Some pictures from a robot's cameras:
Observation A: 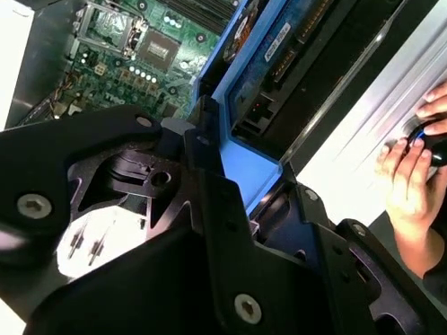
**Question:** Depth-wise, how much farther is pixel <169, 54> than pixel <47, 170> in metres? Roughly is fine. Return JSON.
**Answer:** {"result_m": 0.35}

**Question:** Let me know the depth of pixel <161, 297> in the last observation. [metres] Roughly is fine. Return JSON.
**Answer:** {"result_m": 0.07}

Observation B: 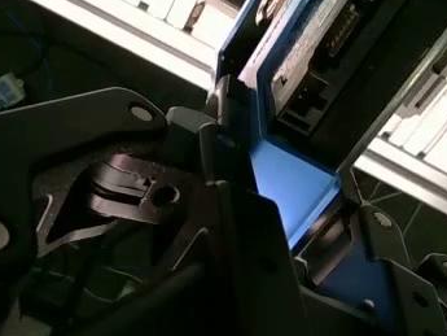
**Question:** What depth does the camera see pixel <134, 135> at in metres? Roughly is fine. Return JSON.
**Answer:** {"result_m": 0.10}

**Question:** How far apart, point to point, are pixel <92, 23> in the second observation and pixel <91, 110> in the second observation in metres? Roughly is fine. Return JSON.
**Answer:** {"result_m": 0.35}

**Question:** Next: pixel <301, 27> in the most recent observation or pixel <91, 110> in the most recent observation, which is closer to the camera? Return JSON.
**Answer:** {"result": "pixel <91, 110> in the most recent observation"}

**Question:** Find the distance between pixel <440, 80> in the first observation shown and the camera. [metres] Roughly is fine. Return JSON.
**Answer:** {"result_m": 0.47}

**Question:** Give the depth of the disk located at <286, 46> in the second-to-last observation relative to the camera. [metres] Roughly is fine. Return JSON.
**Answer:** {"result_m": 0.13}

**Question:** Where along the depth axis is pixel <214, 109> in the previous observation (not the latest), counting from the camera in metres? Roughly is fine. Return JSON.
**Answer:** {"result_m": 0.15}

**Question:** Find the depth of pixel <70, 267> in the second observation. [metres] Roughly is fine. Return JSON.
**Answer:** {"result_m": 1.64}

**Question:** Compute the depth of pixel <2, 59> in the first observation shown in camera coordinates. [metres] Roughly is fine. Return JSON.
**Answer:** {"result_m": 0.28}

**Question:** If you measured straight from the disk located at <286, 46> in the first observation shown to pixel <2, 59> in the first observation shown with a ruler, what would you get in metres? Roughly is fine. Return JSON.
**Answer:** {"result_m": 0.26}

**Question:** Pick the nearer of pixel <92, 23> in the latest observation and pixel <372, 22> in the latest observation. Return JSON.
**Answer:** {"result": "pixel <372, 22> in the latest observation"}

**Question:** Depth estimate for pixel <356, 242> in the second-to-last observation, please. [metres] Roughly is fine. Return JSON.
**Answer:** {"result_m": 0.12}

